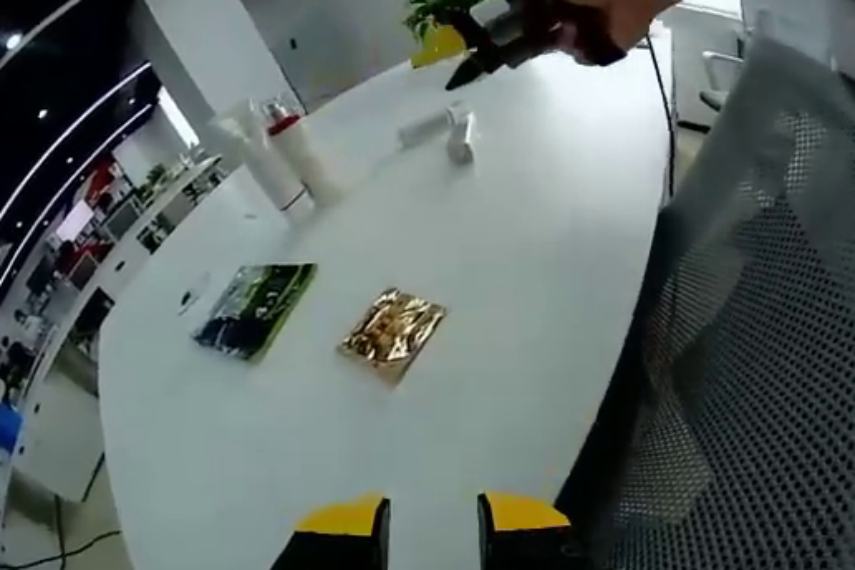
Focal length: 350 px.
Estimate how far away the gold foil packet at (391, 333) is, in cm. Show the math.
Real span ≈ 5.7 cm
Endpoints: (370, 361), (419, 298)
Span in pixels = √((419 - 370)² + (361 - 298)²) = 80 px
Distance from the camera = focal length × real span / span in pixels = 350 × 5.7 / 80 = 24.9 cm
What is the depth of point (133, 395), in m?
0.36
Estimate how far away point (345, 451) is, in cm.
20.1
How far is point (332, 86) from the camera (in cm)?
262.9
